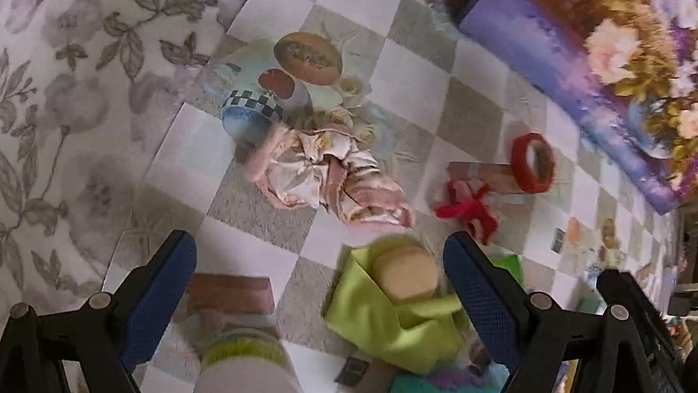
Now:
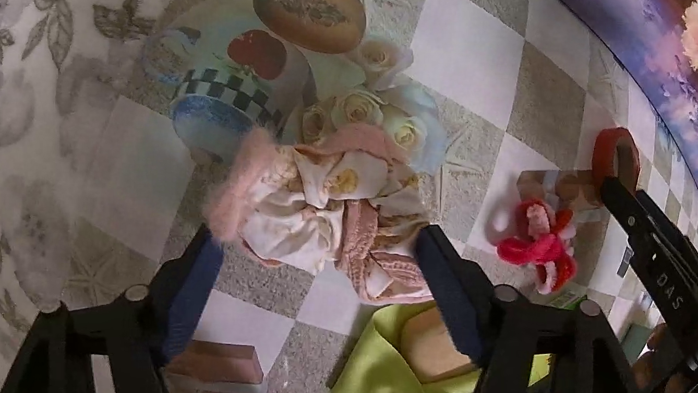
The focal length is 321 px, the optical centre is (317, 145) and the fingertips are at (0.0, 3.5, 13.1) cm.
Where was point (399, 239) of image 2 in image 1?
[361, 179]
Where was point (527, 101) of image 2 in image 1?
[453, 116]
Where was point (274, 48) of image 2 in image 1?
[287, 80]
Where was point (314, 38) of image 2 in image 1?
[311, 75]
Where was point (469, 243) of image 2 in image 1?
[414, 208]
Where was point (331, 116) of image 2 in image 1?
[321, 122]
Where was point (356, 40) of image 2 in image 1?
[336, 77]
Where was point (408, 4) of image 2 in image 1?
[370, 55]
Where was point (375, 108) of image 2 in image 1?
[348, 118]
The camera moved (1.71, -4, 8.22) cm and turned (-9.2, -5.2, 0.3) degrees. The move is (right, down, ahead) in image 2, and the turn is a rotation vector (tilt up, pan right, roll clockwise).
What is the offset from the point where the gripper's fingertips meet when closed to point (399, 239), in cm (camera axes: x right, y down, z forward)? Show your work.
Match in image 1: (361, 179)
Lens distortion: small
Without the rotation = (361, 179) rotated by (9.2, 5.2, -0.3) degrees = (391, 127)
Disparity in y = 127 - 239 = -112 px
Pixels from centre = 127 - 145 = -18 px
Depth = (focal length · move down - pixels from centre · move ahead) / disparity = (321 · (-4) - (-18) · 8.22) / (-112) = (-1284 - (-147.96)) / (-112) = -1136.04 / (-112) = 10.1 cm
Right of the camera ≈ 2.7 cm
Down from the camera ≈ 3.1 cm
Offset = (right, down, depth) - fingertips = (2.7, 3.1, 10.1) - (0.0, 3.5, 13.1) = (2.7, -0.4, -3.0) cm
Between the fingers? maybe
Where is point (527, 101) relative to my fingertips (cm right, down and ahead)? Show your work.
Match in image 1: (453, 116)
Lens distortion: too large to triangulate
Depth ≈ 15.1 cm
Right of the camera ≈ 11.8 cm
Down from the camera ≈ -2.5 cm
Offset = (right, down, depth) - fingertips = (11.8, -2.5, 15.1) - (0.0, 3.5, 13.1) = (11.8, -6.0, 2.0) cm
Between the fingers? no
